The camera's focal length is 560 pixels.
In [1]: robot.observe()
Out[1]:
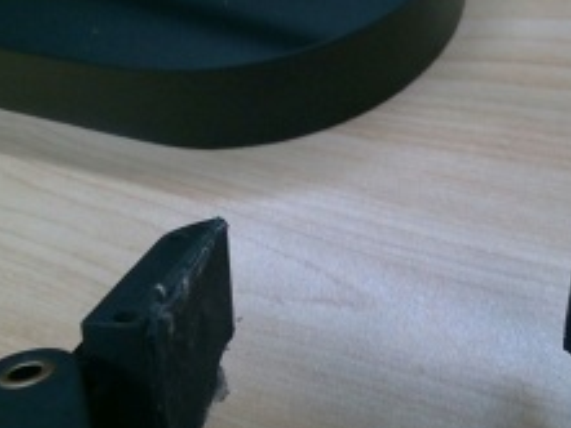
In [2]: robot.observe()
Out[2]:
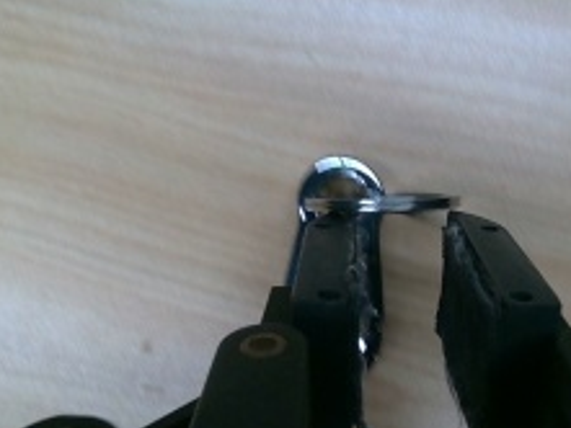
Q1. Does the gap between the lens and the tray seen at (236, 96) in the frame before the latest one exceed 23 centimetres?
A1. no

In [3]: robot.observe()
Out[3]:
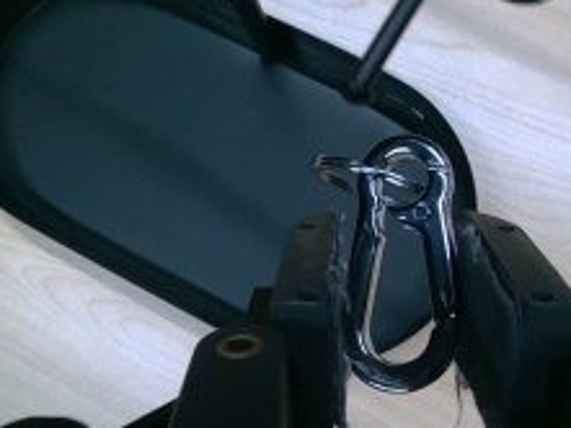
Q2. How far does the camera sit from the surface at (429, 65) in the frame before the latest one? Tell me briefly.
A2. Its depth is about 12.2 centimetres.

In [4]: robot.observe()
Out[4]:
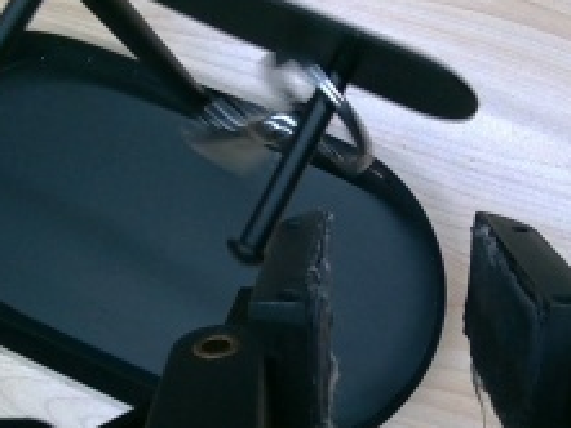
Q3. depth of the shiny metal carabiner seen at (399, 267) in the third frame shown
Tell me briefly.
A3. It's 29.7 centimetres away.

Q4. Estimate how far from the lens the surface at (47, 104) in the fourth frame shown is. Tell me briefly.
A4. 32.8 centimetres.

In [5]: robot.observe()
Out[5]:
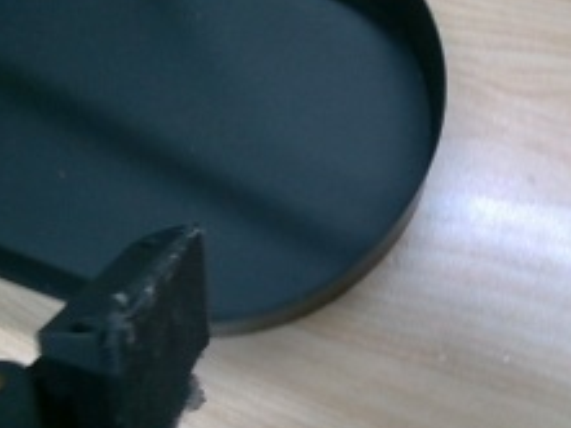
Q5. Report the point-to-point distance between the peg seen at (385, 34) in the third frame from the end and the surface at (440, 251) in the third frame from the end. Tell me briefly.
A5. They're about 5.0 centimetres apart.

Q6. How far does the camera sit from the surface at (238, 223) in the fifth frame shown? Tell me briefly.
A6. Roughly 19.3 centimetres from the viewpoint.

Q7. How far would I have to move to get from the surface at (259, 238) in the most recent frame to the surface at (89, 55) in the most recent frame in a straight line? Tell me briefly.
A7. Straight line: 10.0 centimetres.

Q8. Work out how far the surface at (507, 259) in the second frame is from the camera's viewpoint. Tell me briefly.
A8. About 8.3 centimetres.

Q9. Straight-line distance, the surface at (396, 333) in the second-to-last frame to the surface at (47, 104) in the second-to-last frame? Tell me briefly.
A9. My estimate is 22.7 centimetres.

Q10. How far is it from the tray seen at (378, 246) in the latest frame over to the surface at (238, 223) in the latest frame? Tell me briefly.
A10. My estimate is 5.0 centimetres.

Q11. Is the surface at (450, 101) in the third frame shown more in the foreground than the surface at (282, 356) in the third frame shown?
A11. no

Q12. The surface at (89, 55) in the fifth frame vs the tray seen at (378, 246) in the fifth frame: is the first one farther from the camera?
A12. yes

